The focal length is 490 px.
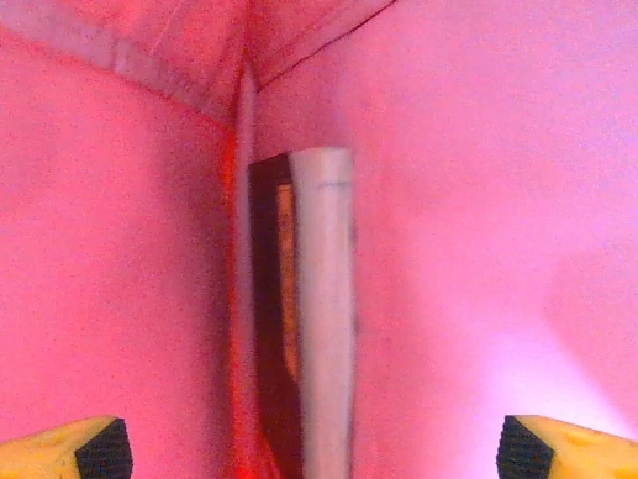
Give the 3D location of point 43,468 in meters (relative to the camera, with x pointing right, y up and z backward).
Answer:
(-0.040, -0.033, -0.068)

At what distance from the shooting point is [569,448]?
7.4 cm

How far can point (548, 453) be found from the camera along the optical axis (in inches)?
2.93

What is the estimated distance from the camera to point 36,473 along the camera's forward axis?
0.219 ft

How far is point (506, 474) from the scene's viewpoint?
90 mm

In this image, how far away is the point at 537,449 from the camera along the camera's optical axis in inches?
3.06

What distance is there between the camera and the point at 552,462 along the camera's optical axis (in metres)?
0.074

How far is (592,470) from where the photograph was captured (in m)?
0.067

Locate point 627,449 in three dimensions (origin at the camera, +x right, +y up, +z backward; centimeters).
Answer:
(4.7, -3.2, -7.3)

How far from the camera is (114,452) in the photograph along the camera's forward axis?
8.6 cm

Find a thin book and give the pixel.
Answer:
[325,326]
